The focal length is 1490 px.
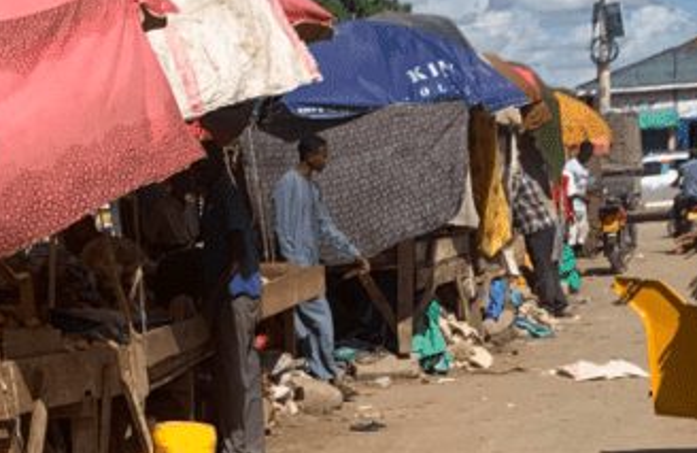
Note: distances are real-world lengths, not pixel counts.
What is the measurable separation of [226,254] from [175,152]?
3266 millimetres

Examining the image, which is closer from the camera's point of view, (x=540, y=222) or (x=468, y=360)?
(x=468, y=360)

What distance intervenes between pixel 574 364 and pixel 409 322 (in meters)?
1.77

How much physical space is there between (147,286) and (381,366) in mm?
4827

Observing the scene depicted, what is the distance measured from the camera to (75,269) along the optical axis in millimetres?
9984

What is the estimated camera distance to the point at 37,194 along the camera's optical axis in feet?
22.1

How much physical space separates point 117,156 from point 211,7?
2368mm

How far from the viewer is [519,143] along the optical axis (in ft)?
78.9

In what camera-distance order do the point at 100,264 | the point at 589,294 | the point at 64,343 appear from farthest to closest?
the point at 589,294
the point at 100,264
the point at 64,343

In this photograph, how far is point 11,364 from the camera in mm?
7829

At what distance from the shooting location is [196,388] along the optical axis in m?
11.7

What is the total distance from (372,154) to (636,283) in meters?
7.72

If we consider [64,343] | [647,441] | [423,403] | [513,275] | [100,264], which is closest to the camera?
[64,343]

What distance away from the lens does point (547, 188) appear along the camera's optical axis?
81.2ft

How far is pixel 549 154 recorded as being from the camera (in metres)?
25.2

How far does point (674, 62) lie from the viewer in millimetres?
78304

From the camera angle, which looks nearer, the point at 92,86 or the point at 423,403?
the point at 92,86

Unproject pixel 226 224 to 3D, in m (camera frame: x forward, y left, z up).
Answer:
(10.86, 0.89, 0.02)

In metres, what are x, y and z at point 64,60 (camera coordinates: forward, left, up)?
(7.35, 1.42, 0.82)

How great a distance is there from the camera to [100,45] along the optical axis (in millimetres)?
7571

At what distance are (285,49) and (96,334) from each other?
2210mm

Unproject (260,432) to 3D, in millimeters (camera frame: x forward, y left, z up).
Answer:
(11452, 673, -1553)
